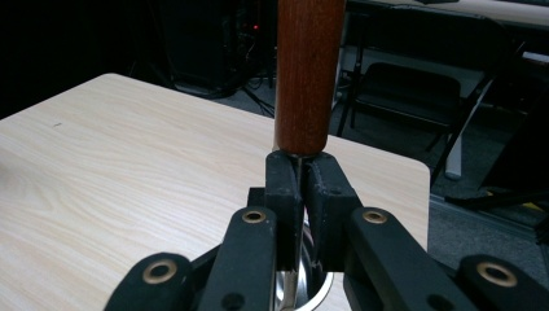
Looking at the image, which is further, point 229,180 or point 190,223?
point 229,180

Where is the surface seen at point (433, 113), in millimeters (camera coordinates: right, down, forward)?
(594, -156, 1045)

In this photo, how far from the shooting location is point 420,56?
1007 millimetres

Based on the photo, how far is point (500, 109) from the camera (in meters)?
1.860

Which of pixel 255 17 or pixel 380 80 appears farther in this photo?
pixel 255 17

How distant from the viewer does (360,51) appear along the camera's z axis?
111.5cm

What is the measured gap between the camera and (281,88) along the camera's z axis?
0.088m

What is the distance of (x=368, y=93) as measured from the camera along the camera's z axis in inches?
45.07

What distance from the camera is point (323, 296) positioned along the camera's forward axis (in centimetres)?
32.3

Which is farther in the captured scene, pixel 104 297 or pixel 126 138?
pixel 126 138

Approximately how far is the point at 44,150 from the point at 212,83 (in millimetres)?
1411

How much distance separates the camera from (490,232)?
1130mm

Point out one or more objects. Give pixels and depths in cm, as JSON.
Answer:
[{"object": "handle", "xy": [310, 71], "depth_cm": 8.2}]

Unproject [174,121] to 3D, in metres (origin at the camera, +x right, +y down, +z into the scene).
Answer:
(-0.207, -0.071, 0.584)

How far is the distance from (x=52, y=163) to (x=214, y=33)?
1.329 m

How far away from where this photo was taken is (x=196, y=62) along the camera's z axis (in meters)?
1.760

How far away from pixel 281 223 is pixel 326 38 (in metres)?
0.053

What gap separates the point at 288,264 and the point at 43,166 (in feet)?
1.820
